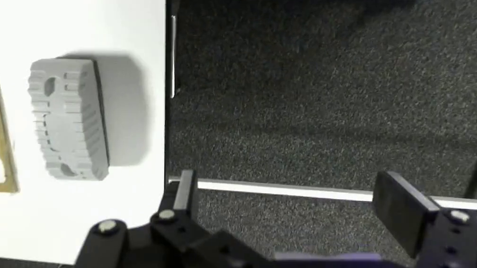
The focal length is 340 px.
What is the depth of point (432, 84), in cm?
110.9
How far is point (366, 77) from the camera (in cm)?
111.0
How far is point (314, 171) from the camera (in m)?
1.253
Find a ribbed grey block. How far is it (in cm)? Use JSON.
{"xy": [66, 117], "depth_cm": 33.2}
